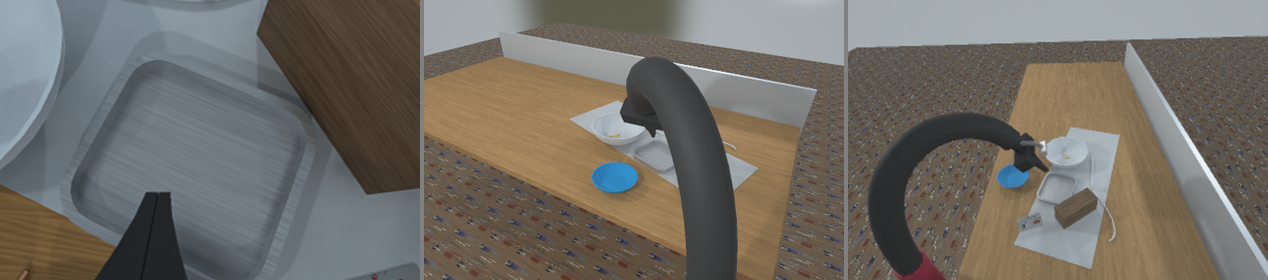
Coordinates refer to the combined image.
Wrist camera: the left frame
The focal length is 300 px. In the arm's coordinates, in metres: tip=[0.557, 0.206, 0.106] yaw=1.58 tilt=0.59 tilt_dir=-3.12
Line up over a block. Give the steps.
Block: at (380, 73)
Where the gripper would land: (174, 214)
Gap right in the picture ≈ 0.114 m
Gap up in the picture ≈ 0.072 m
Picture right, in the arm's axes = (cos(yaw), sin(yaw)) = (cos(1.58), sin(1.58)) = (-0.009, 1.000)
Picture up, in the arm's axes = (-sin(yaw), cos(yaw)) = (-1.000, -0.009)
Move = gap right · picture right + gap up · picture up = 0.114 · (-0.009, 1.000) + 0.072 · (-1.000, -0.009) = (-0.073, 0.113) m
Target = tip + move = (0.557, 0.206) + (-0.073, 0.113) = (0.484, 0.319) m
Distance to move = √((-0.073)² + 0.113²) = 0.135 m
Lined up before moving (within 0.02 m)? 0.135 ≥ 0.02, so no
